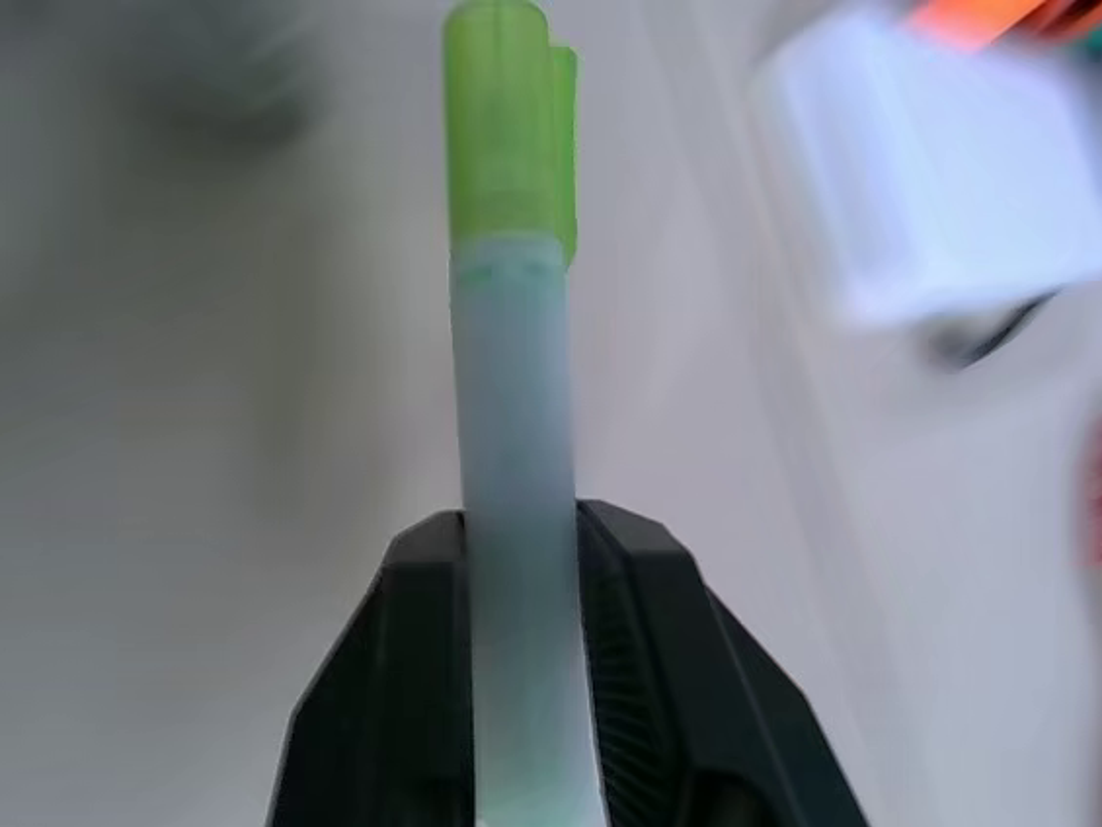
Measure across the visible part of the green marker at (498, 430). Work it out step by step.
Real size ≈ 1.4 cm
Opposite edges: (459, 432), (571, 429)
Apparent size = √((571 − 459)² + (432 − 429)²) = 112 px
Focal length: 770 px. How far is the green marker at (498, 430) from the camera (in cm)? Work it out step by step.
Distance from the camera = focal length × real size ÷ apparent size = 770 × 1.4 ÷ 112 = 9.6 cm
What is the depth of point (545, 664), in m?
0.091
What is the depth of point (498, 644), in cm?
9.1
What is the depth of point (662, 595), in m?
0.070
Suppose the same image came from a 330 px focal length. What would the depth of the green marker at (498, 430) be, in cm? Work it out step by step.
Distance from the camera = focal length × real size ÷ apparent size = 330 × 1.4 ÷ 112 = 4.1 cm
